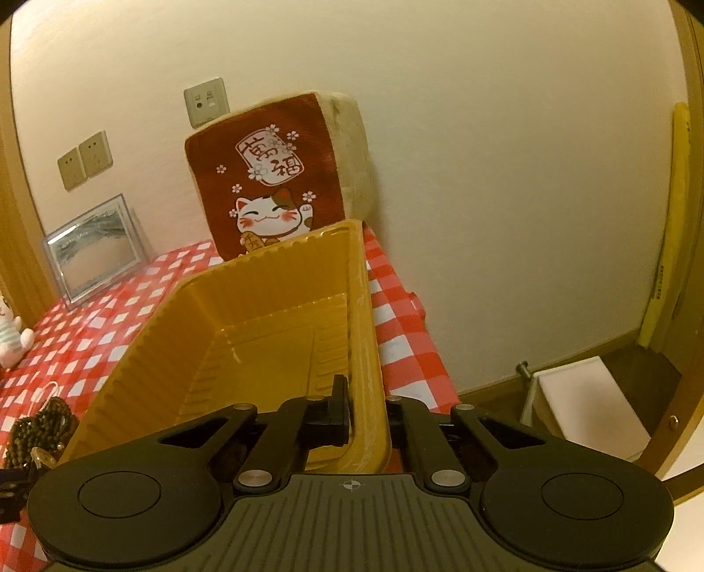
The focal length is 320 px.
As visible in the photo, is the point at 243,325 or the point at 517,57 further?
the point at 517,57

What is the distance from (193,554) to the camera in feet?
0.113

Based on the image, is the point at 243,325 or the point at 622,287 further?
the point at 622,287

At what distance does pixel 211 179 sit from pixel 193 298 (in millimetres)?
240

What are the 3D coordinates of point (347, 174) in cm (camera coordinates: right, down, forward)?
(-0.3, -17.0, 40.8)

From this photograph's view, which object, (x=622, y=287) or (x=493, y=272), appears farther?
(x=622, y=287)

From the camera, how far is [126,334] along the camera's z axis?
0.397 meters

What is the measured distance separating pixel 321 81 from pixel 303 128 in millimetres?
276

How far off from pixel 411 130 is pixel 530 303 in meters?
0.594

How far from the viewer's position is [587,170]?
66.9cm

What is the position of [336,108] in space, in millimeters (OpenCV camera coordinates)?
(-18, -262, 387)

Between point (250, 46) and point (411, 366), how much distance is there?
25.59 inches

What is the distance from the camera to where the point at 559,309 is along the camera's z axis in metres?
0.895

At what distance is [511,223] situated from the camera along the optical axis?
737mm

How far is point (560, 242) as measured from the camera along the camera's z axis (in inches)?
30.52

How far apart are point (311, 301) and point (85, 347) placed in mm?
390

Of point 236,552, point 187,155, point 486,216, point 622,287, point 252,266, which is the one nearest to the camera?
point 236,552

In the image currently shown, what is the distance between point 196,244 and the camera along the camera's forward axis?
2.173 feet

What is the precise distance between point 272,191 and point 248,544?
453 mm

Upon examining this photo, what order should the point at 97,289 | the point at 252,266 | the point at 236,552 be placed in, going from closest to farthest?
the point at 236,552 → the point at 252,266 → the point at 97,289

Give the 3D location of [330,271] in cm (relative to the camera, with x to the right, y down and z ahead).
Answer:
(-1.8, -3.1, 30.6)

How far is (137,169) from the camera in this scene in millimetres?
574

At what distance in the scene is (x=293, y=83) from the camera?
0.536m
